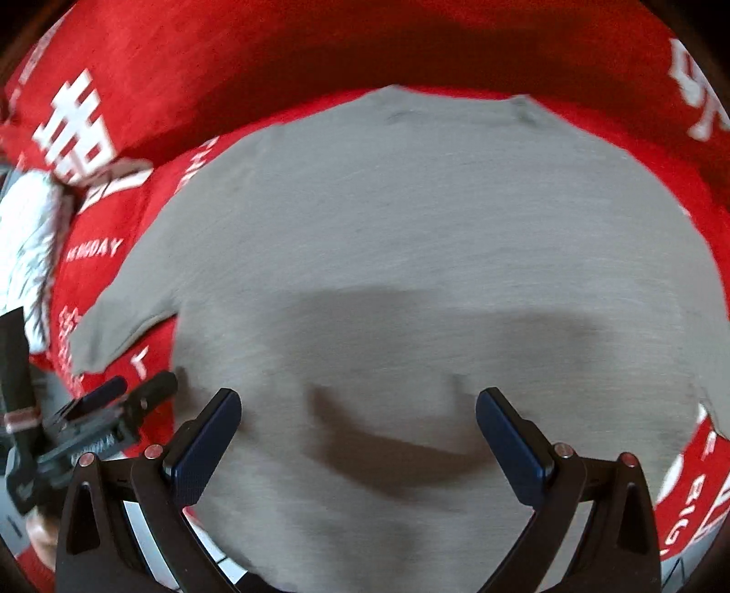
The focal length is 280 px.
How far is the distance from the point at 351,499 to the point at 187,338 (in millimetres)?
162

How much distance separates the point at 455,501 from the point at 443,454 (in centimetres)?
3.0

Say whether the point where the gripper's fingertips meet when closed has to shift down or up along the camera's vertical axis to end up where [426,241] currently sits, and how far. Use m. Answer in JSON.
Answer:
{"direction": "up", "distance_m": 0.078}

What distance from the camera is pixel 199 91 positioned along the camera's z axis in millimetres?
211

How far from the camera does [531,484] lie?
0.060 m

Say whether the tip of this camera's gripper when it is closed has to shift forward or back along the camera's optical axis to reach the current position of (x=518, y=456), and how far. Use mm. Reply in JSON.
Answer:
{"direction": "back", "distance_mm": 57}

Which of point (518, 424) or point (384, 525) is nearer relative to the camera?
point (518, 424)

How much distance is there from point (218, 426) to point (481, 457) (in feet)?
0.420

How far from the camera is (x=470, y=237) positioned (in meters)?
0.161

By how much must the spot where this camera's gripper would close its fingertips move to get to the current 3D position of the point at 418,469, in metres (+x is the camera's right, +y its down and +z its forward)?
(0.031, 0.048, 0.000)

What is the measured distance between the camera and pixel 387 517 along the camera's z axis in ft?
0.405

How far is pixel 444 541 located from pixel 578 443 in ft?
0.311

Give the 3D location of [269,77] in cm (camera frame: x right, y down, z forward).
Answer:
(-9.0, -23.4, 20.2)

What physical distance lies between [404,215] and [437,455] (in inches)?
5.79

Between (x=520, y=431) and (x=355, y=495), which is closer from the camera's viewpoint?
(x=520, y=431)

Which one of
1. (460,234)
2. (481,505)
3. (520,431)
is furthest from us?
(460,234)

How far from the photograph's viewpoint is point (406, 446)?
135 millimetres

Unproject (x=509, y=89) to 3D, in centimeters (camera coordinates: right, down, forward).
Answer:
(14.0, -20.3, 17.1)

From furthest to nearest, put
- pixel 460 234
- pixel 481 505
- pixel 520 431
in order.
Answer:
pixel 460 234
pixel 481 505
pixel 520 431

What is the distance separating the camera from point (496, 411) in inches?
3.64

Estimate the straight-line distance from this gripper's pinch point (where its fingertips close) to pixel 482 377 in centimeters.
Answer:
6.7

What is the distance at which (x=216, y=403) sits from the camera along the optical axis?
94mm

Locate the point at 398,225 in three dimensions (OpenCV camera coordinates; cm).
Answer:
(2.6, -5.4, 17.5)

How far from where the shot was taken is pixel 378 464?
5.30 inches

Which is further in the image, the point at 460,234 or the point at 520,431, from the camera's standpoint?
the point at 460,234

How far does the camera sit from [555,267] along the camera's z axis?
0.141 m

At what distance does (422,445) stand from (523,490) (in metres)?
0.073
